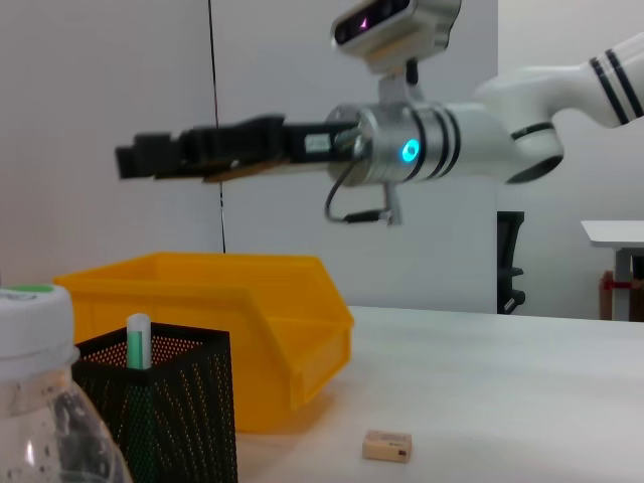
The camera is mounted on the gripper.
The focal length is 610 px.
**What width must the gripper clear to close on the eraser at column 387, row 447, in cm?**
2.0 centimetres

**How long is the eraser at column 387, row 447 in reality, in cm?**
3.3 centimetres

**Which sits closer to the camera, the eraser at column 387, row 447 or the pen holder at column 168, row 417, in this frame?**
The pen holder

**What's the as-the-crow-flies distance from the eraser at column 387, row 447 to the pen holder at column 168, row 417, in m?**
0.172 metres

